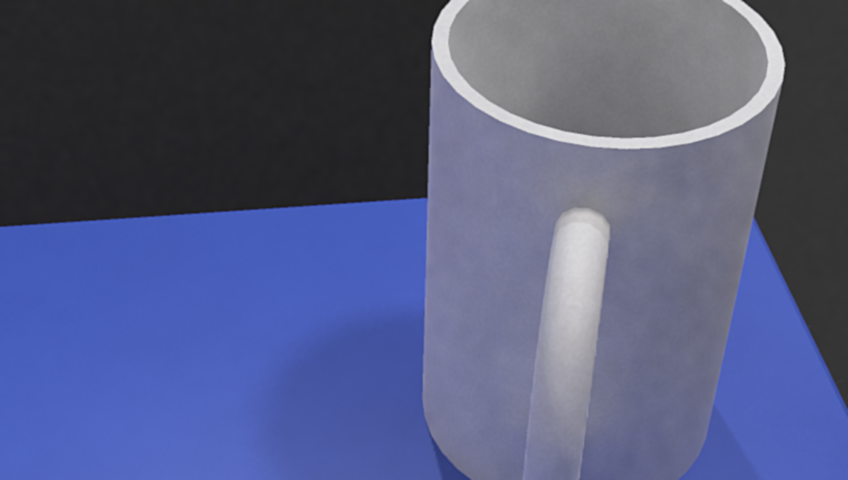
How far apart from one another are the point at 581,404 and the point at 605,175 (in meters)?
0.041

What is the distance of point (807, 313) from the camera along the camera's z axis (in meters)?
1.439

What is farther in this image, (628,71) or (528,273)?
(628,71)

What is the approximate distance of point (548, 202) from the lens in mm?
259

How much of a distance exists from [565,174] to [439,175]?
0.112 feet

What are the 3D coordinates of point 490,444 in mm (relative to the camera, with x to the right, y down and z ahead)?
(14, 44, 306)

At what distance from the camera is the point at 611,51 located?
30.9 cm

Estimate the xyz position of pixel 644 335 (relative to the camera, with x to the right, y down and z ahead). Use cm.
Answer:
(4.3, 1.9, 27.8)

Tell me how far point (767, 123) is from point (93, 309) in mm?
177

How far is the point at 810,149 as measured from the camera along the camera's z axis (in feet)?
5.423

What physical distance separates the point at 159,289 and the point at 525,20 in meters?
0.122

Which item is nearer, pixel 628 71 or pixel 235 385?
pixel 628 71

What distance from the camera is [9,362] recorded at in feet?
1.122

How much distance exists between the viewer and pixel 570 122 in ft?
1.056

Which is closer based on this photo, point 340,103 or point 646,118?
point 646,118

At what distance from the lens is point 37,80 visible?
58.3 cm

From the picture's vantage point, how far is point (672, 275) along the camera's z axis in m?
0.270

